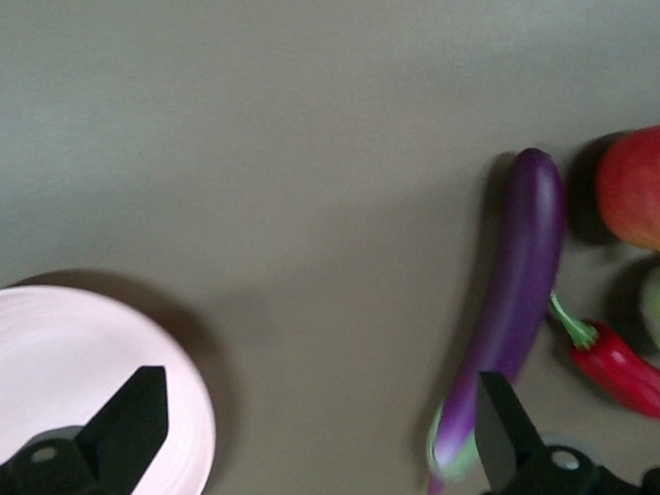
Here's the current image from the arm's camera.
If the gripper were to line up with the pink plate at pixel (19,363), would it shift left or right? Answer in JSON.

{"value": "left"}

My fingers vs the red chili pepper: how far apart, left to right, in m? Answer in JSON. Positive means right.

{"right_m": 0.206}

Report the distance the red chili pepper lies ahead of the fingertips along the gripper's heading. Answer in m. Answer in JSON.

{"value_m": 0.169}

How far is the purple eggplant from the end effector fingertips, in m? Answer in JSON.

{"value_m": 0.194}

